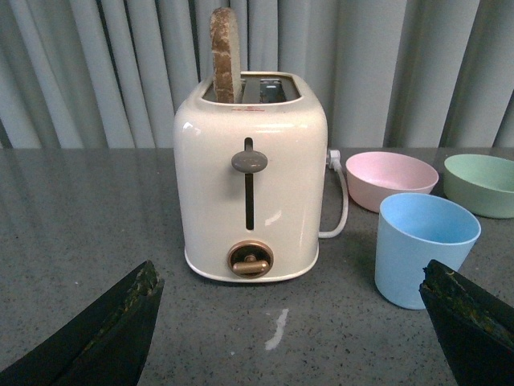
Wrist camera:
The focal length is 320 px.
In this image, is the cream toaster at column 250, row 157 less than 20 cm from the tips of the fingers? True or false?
true
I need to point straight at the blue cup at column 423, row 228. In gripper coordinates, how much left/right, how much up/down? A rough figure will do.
15 cm to the right and 11 cm down
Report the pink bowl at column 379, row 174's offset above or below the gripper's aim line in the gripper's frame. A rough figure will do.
14 cm down
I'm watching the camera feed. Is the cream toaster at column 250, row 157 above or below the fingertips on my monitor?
above
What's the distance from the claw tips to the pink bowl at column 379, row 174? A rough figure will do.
43 cm
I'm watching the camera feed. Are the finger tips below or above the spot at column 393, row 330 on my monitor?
above
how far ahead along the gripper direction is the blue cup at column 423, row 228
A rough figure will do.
17 cm
